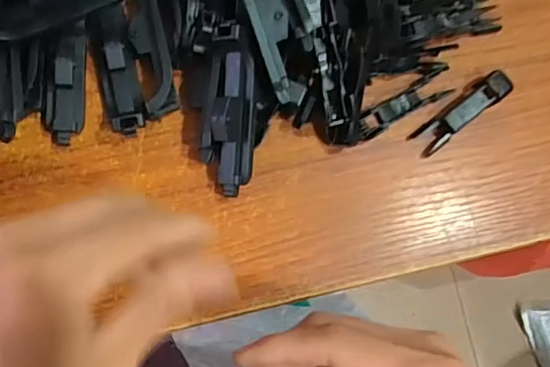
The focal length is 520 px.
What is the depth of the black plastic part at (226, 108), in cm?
24.1
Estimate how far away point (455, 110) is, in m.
0.257
